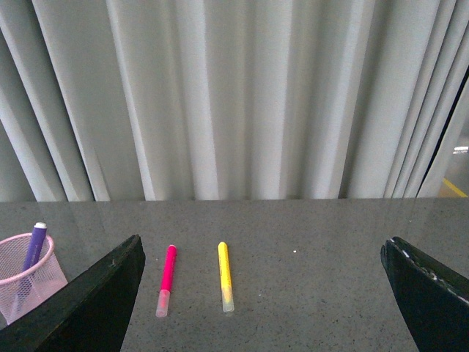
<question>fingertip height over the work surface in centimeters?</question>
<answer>29.0 cm</answer>
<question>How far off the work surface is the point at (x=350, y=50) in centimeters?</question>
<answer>31.7 cm</answer>
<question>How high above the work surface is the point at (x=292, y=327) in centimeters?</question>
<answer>0.0 cm</answer>
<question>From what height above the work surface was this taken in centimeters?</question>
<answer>35.8 cm</answer>
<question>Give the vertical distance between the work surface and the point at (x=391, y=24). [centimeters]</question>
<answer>35.5 cm</answer>
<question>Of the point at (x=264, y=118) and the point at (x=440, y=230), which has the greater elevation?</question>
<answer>The point at (x=264, y=118)</answer>
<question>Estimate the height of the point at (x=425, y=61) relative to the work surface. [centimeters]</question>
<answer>29.8 cm</answer>
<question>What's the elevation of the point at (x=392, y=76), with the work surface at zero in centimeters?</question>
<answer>27.3 cm</answer>
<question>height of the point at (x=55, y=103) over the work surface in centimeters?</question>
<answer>23.3 cm</answer>
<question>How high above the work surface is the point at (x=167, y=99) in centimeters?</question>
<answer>22.2 cm</answer>
